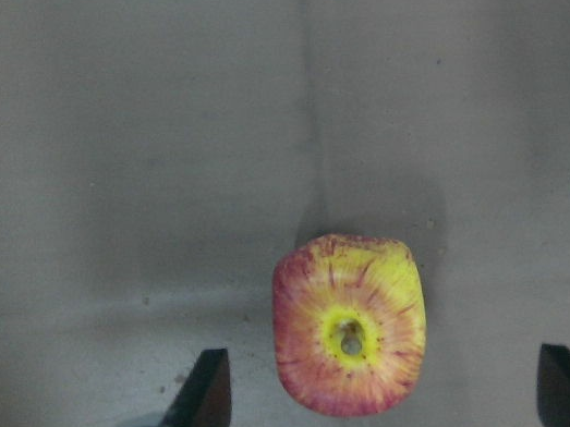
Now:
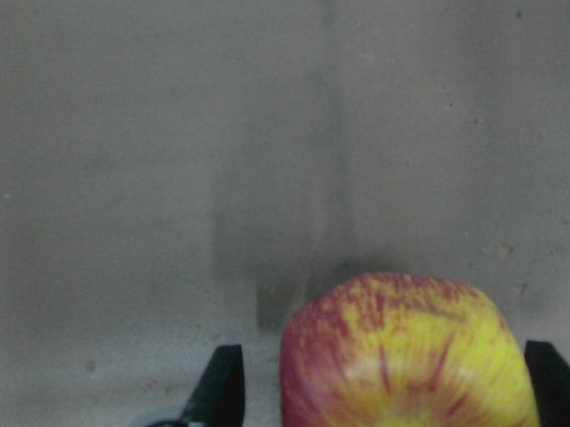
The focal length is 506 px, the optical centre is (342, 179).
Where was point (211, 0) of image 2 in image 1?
[230, 53]
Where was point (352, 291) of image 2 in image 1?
[318, 239]
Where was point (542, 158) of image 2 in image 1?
[456, 159]
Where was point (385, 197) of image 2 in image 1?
[347, 186]
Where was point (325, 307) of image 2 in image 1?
[301, 249]
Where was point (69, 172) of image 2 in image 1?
[133, 168]
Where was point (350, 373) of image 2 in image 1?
[311, 278]
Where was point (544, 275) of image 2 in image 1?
[458, 240]
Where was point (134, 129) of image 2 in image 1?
[177, 139]
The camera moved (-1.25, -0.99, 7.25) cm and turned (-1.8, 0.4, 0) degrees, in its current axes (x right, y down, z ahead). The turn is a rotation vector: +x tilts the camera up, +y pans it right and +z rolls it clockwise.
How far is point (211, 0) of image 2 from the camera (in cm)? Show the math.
In image 1: (230, 53)
Lens distortion: small
With the camera's turn undone = (230, 53) rotated by (1.8, -0.4, 0) degrees = (225, 36)
Parallax in y = 36 - 0 = 36 px
Pixels from centre = 36 - 179 = -143 px
Depth = (focal length · move down - pixels from centre · move ahead) / parallax = (506 · (-0.99) - (-143) · 7.25) / 36 = (-500.94 - (-1036.75)) / 36 = 535.81 / 36 = 14.9 cm
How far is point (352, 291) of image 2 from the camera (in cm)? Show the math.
In image 1: (318, 239)
Lens distortion: small
With the camera's turn undone = (318, 239) rotated by (1.8, -0.4, 0) degrees = (315, 223)
Parallax in y = 223 - 291 = -68 px
Pixels from centre = 223 - 179 = 44 px
Depth = (focal length · move down - pixels from centre · move ahead) / parallax = (506 · (-0.99) - 44 · 7.25) / (-68) = (-500.94 - 319) / (-68) = -819.94 / (-68) = 12.1 cm
